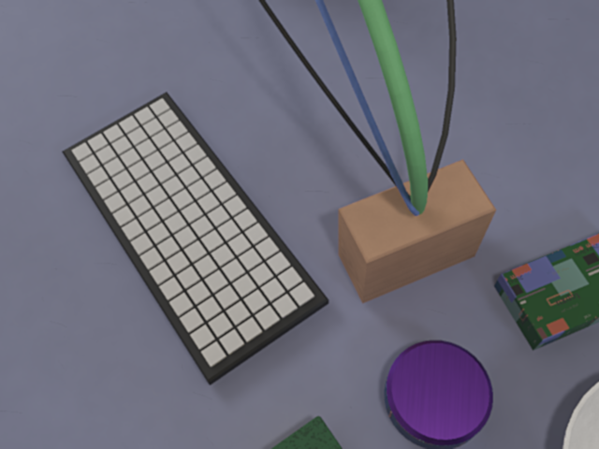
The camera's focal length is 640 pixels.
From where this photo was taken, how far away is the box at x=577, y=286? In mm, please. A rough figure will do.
556
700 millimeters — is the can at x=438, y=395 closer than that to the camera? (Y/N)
Y
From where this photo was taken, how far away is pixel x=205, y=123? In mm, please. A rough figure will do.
694
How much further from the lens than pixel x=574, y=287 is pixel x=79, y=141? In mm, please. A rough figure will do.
119
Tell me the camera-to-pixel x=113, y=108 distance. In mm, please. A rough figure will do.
710
